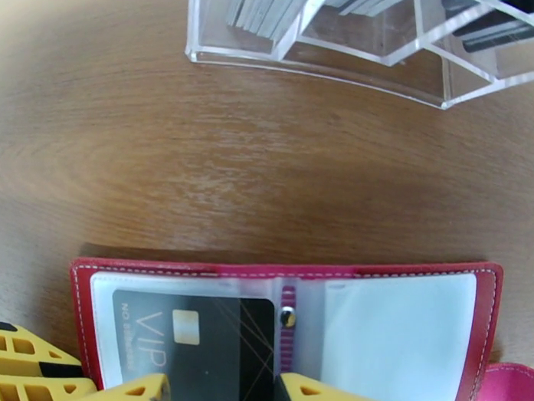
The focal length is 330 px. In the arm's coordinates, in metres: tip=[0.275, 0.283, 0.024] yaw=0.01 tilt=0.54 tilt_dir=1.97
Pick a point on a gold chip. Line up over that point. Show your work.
Gold chip: at (185, 325)
Going straight down, the gripper lands at: (243, 372)
Error right in the picture ≈ -0.019 m
Error up in the picture ≈ 0.015 m
Picture right, in the arm's axes = (cos(yaw), sin(yaw)) = (cos(0.01), sin(0.01)) = (1.000, 0.010)
Picture up, in the arm's axes = (-sin(yaw), cos(yaw)) = (-0.010, 1.000)
Move = error right × picture right + error up × picture up = -0.019 × (1.000, 0.010) + 0.015 × (-0.010, 1.000) = (-0.019, 0.015) m
Goal = tip + move = (0.275, 0.283) + (-0.019, 0.015) = (0.256, 0.298) m
Length of the move = √((-0.019)² + 0.015²) = 0.024 m
Lined up before moving (within 0.02 m)? 0.024 ≥ 0.02, so no
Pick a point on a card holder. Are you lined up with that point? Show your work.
Card holder: at (81, 309)
Going straight down, the gripper lands at: (243, 372)
Error right in the picture ≈ -0.064 m
Error up in the picture ≈ 0.015 m
Picture right, in the arm's axes = (cos(yaw), sin(yaw)) = (cos(0.01), sin(0.01)) = (1.000, 0.010)
Picture up, in the arm's axes = (-sin(yaw), cos(yaw)) = (-0.010, 1.000)
Move = error right × picture right + error up × picture up = -0.064 × (1.000, 0.010) + 0.015 × (-0.010, 1.000) = (-0.064, 0.014) m
Goal = tip + move = (0.275, 0.283) + (-0.064, 0.014) = (0.211, 0.297) m
Length of the move = √((-0.064)² + 0.014²) = 0.066 m
Lined up (within 0.02 m)? 0.066 ≥ 0.02, so no
